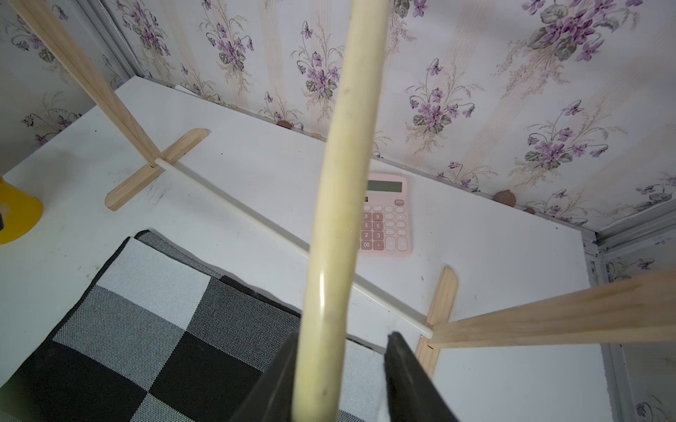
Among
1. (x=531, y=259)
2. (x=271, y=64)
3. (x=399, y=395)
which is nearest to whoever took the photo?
(x=399, y=395)

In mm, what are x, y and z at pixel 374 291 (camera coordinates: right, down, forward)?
(57, 128, 399)

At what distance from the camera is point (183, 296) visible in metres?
0.37

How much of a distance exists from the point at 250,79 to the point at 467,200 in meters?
0.55

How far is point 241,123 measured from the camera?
56.7 cm

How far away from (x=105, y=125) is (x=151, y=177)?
0.21m

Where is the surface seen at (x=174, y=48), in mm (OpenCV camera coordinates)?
(-392, -357, 560)

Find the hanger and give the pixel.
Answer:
(343, 183)

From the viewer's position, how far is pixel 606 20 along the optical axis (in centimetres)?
29.1

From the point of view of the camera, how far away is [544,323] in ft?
0.56

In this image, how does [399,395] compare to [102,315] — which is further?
[102,315]

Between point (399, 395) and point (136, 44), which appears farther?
point (136, 44)

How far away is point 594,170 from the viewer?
426mm

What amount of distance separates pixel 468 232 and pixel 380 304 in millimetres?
231

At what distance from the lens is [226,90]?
23.48 inches

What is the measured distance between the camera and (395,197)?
0.46m

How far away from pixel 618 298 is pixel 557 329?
42 millimetres

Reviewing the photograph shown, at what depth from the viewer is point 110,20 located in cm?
55.4
